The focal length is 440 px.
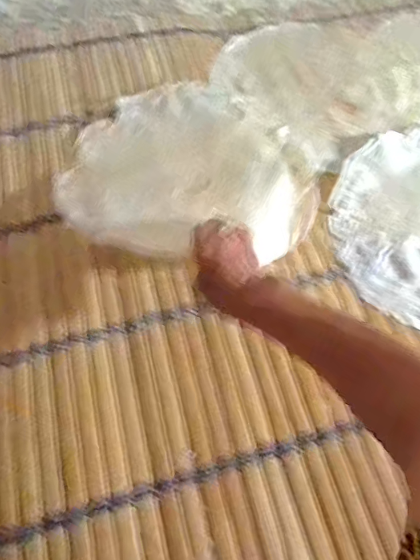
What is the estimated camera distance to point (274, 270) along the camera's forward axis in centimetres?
54.6

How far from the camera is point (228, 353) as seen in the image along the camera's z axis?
501 mm

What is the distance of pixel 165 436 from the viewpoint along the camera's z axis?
457 mm

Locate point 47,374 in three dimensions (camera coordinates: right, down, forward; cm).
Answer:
(-17.8, 10.4, 48.3)

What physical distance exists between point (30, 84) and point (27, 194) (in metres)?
0.214

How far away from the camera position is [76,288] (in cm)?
53.5

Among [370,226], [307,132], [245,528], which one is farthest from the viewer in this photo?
[307,132]

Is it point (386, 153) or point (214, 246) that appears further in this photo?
point (386, 153)

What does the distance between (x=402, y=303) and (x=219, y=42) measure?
1.782ft

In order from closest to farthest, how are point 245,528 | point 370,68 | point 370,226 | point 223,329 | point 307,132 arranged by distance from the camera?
point 245,528
point 223,329
point 370,226
point 307,132
point 370,68

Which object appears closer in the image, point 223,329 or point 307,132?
point 223,329

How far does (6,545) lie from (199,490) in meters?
0.186

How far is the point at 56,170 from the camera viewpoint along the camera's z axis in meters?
0.612

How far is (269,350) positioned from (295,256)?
0.130 m

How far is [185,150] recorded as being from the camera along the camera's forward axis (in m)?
0.625

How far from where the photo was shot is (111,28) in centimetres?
75.9

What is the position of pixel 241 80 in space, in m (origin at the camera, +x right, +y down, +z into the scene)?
(0.051, -0.324, 0.714)

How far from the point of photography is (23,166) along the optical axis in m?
0.617

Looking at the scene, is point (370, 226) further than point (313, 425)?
Yes

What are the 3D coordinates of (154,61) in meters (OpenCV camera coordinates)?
(-0.090, -0.357, 0.720)

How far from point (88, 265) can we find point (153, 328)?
0.119 meters

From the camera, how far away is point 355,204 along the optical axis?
1.974 feet

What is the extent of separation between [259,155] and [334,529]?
46.9 centimetres
